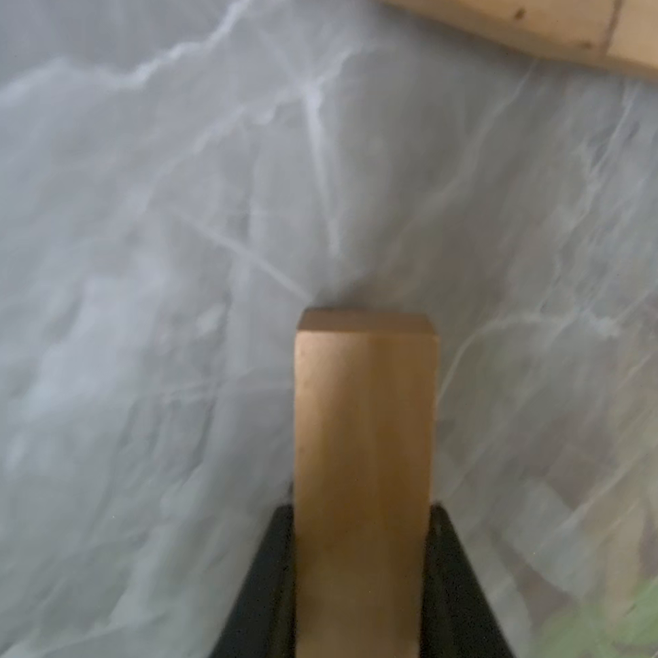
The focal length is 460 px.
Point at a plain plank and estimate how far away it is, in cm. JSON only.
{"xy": [366, 357], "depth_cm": 7.5}
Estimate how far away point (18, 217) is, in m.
0.064
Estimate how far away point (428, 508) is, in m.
0.082
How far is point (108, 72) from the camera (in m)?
0.063
